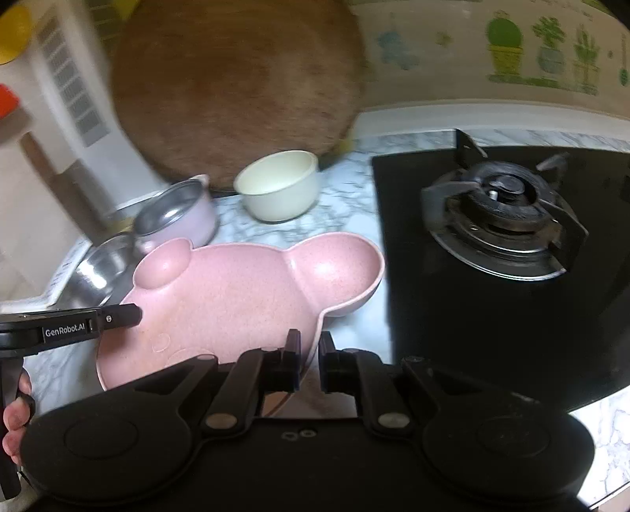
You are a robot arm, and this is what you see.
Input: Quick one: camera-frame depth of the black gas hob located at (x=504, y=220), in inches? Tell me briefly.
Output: Roughly 9.5 inches.
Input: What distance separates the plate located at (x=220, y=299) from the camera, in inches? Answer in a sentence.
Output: The depth is 8.4 inches.
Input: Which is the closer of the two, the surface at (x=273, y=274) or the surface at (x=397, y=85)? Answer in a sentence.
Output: It's the surface at (x=273, y=274).
